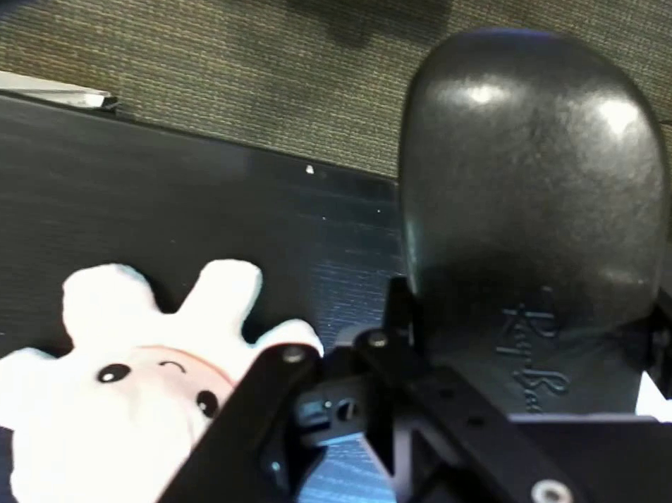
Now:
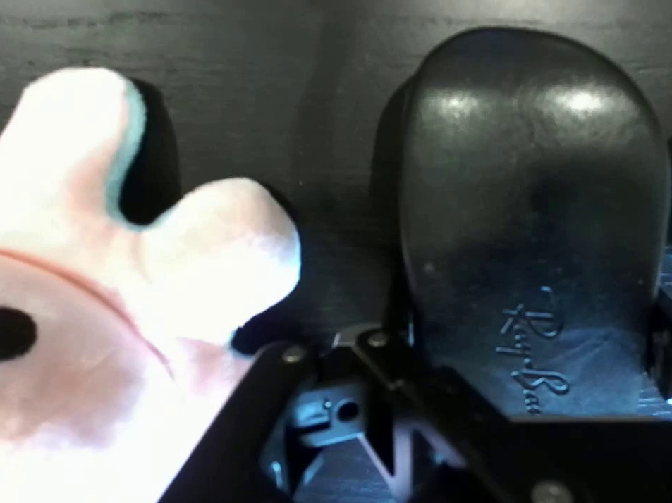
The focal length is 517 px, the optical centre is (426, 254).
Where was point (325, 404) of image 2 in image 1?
moved
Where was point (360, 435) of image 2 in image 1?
on the gripper
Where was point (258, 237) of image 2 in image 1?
hidden
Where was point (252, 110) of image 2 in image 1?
[315, 288]
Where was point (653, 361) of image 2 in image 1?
on the gripper
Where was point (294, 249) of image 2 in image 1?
hidden
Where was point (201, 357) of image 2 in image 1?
hidden
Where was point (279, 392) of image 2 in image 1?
on the gripper
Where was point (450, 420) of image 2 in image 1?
on the gripper
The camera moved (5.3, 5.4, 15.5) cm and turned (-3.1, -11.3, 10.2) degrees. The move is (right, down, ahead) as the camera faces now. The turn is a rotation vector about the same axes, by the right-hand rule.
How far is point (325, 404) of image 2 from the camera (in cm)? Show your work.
Same point in image 1: it moved, so can't triangulate
Estimated depth: about 11.2 cm
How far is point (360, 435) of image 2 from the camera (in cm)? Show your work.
Same point in image 1: it moves with the camera, so can't triangulate
Estimated depth: about 11.9 cm
